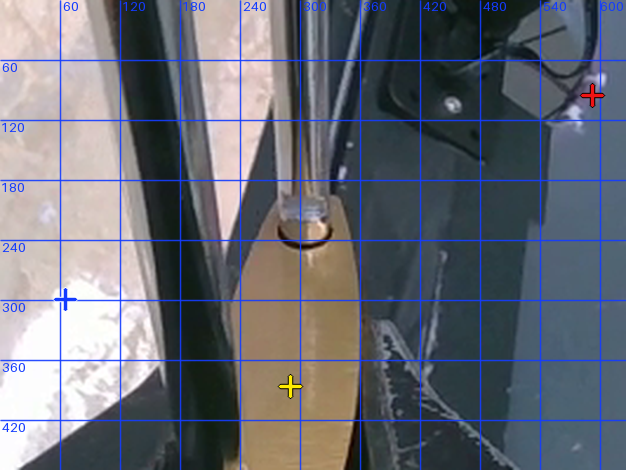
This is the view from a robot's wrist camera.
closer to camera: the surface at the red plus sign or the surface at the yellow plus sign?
the surface at the yellow plus sign
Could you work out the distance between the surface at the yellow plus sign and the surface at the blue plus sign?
24.0 cm
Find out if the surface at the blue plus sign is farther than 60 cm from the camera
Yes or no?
no
